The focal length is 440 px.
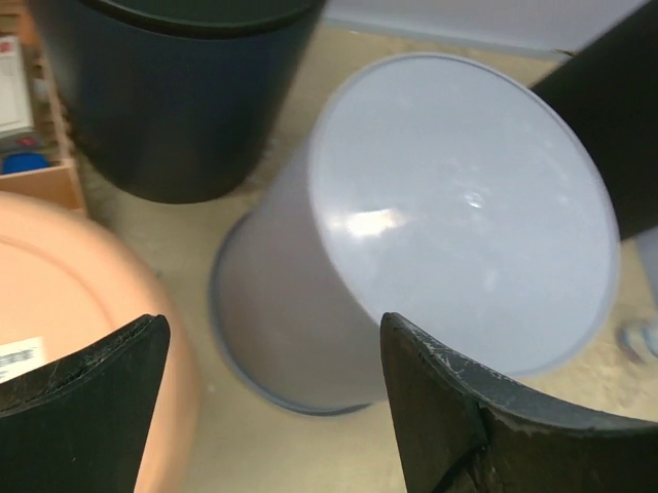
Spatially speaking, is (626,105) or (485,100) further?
(626,105)

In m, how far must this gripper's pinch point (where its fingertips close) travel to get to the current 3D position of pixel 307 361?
0.160

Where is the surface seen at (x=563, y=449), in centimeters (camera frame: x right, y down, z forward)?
(2.6, 2.3, 5.1)

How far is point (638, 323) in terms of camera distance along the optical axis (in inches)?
25.13

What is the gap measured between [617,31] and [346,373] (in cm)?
38.1

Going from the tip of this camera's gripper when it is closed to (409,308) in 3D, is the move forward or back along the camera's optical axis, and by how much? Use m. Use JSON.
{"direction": "forward", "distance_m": 0.067}

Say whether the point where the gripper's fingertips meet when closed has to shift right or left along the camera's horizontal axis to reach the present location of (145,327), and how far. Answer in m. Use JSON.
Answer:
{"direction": "left", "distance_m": 0.034}

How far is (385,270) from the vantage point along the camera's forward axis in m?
0.217

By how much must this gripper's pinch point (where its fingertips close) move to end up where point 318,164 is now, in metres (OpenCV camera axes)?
(0.013, -0.066, 0.072)

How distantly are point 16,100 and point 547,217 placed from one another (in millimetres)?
446

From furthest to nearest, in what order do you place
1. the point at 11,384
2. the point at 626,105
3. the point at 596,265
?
the point at 626,105 > the point at 596,265 > the point at 11,384

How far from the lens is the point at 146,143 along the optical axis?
0.344 metres

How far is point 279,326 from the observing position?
0.966 feet

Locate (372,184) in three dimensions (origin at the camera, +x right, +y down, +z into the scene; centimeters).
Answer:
(2.2, -3.2, 22.9)

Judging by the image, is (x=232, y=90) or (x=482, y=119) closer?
(x=482, y=119)

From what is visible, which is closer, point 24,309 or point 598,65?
point 24,309

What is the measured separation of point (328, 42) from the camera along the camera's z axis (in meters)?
0.614

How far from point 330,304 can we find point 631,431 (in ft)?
0.611

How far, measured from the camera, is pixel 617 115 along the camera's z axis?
0.408 meters

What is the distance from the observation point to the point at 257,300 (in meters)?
0.312

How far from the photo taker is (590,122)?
1.415 ft

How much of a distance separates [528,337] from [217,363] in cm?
30.0

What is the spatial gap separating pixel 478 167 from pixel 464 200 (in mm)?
25

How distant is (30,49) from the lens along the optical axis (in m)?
0.433

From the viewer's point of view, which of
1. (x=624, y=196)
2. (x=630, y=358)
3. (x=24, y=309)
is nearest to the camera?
(x=24, y=309)

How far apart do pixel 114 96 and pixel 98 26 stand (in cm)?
6.0

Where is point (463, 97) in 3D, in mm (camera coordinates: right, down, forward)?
(79, -89, 271)
